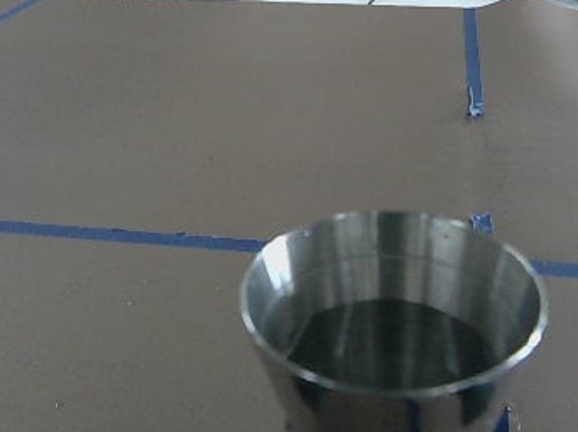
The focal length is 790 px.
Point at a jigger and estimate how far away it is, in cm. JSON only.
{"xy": [392, 323], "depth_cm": 14.2}
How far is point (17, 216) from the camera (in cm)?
37.5
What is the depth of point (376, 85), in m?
0.527
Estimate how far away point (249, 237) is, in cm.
35.5
